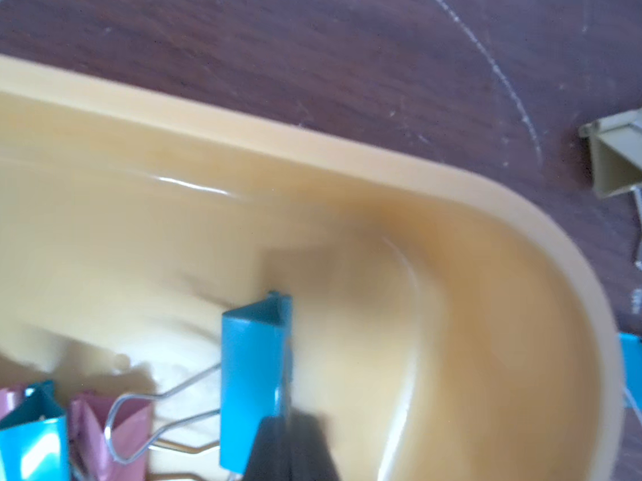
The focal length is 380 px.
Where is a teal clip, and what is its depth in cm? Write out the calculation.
Location: (252, 380)
Edge pixels: (221, 382), (290, 384)
Size in pixels = sqrt((290 - 221)^2 + (384 - 382)^2) = 69 px
Physical size: about 2.2 cm
Distance from the camera = focal length * physical size / size in pixels = 380 * 2.2 / 69 = 12.1 cm
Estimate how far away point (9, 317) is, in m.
0.140
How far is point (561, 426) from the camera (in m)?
0.089
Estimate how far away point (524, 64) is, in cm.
14.4
